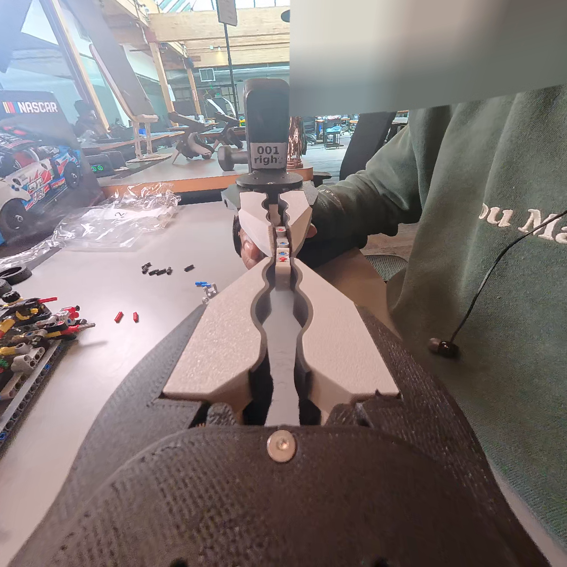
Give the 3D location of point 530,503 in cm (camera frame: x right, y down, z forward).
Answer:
(13.7, 12.2, 13.2)

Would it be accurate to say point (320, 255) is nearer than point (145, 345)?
No

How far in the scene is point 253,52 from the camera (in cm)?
474.9

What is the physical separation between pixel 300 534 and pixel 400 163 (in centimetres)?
40.5

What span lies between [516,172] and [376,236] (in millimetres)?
1750

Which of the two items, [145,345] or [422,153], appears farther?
[422,153]

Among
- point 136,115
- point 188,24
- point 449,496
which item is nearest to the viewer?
point 449,496

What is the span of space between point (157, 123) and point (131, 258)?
580.1 cm

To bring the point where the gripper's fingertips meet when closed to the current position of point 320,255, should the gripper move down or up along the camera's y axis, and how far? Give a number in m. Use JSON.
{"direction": "up", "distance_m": 0.028}

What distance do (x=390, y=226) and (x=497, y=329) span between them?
28.8 centimetres

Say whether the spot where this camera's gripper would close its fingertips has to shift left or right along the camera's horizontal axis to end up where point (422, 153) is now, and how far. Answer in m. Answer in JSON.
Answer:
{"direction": "right", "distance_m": 0.162}

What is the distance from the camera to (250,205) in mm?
207

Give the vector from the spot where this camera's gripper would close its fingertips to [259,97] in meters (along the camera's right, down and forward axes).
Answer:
(-0.022, -0.155, 0.065)

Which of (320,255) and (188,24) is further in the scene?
(188,24)

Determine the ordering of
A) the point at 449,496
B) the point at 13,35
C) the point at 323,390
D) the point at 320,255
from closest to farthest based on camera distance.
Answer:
1. the point at 449,496
2. the point at 323,390
3. the point at 320,255
4. the point at 13,35

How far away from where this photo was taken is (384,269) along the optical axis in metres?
0.451

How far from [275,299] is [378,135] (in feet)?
3.219

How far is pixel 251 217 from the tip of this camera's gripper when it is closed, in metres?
0.059

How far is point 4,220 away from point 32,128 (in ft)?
0.633

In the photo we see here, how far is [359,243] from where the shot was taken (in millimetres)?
424

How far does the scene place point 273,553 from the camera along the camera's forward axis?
0.123 ft

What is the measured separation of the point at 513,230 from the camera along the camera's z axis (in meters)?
0.155

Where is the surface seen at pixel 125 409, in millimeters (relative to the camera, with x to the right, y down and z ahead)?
(-40, 32, 60)

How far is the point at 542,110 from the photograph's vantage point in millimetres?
143

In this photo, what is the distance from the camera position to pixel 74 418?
0.645 ft

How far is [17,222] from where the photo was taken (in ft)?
1.534

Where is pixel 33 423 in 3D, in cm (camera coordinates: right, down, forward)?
(-20.6, 11.5, 19.5)
